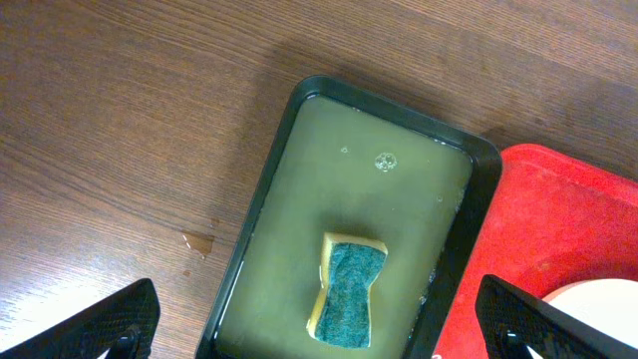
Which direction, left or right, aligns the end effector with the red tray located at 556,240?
right

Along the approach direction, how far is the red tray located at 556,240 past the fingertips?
7.4 in

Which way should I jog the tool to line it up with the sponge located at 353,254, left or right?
right

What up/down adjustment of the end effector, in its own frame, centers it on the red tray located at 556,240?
down by 4.8 in

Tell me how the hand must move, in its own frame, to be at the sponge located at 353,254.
right by 1.1 in, down by 4.2 in, forward by 5.9 in

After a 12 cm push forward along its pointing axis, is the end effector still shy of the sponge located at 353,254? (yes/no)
yes

